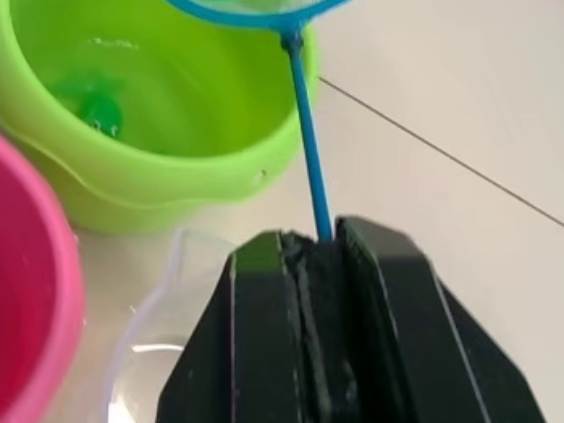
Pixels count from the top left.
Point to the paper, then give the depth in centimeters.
This photo doesn't show any paper.

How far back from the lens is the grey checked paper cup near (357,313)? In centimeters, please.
I don't see a grey checked paper cup.

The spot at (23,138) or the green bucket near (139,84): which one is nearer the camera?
That would be the spot at (23,138).

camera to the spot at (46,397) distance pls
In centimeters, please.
Maybe 15.6 cm.

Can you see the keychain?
no

